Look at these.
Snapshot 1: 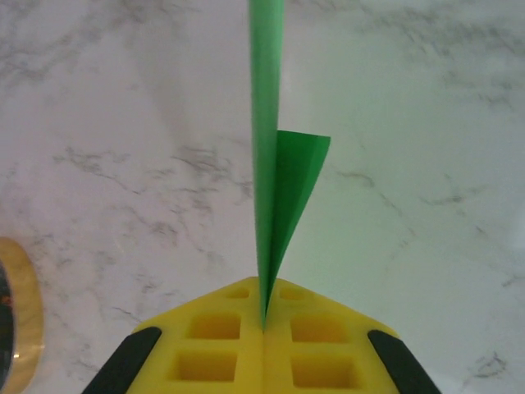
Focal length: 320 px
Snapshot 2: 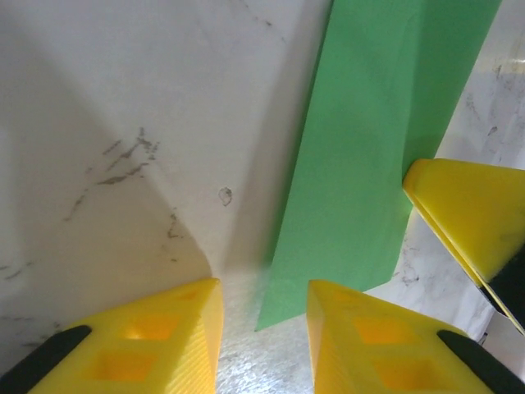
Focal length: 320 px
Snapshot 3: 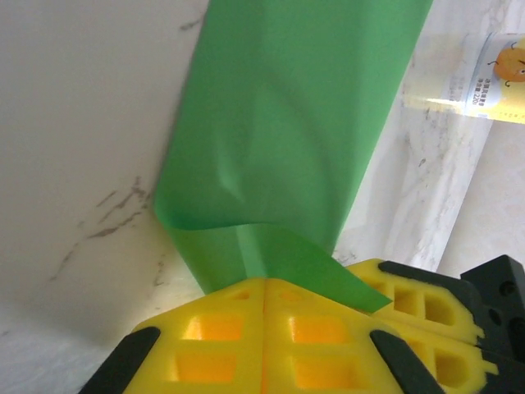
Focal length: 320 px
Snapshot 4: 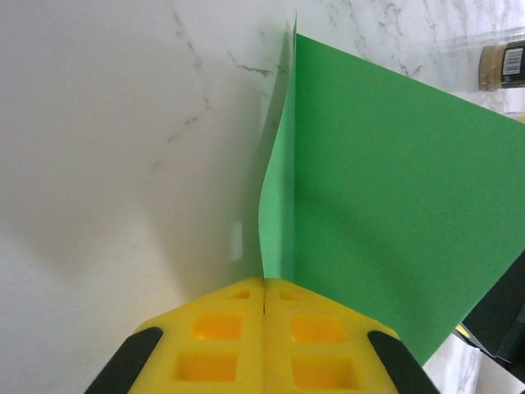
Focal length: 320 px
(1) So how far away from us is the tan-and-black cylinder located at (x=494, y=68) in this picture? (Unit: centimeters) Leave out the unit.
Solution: 25.5
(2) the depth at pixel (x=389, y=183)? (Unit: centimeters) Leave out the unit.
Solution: 10.0
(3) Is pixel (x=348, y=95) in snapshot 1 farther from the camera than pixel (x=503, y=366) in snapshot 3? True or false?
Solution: true
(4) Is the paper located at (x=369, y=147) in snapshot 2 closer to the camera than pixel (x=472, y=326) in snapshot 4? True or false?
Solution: true
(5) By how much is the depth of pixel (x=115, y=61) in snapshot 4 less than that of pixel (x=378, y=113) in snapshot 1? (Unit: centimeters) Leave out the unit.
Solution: 9.1
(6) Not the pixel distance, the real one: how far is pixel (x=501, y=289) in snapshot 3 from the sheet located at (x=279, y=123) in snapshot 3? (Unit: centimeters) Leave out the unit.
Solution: 11.8
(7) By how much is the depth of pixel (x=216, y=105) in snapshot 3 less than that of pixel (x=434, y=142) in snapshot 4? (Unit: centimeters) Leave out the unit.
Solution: 2.2
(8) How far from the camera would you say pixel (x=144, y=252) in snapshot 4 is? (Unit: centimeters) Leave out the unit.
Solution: 7.8
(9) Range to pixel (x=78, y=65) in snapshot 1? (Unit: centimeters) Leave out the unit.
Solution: 27.3
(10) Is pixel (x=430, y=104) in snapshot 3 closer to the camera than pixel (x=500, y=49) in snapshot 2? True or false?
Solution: false
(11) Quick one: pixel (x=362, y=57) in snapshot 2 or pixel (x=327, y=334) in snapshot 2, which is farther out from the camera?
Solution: pixel (x=362, y=57) in snapshot 2
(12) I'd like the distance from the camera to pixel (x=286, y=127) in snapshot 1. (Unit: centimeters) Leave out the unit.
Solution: 18.0
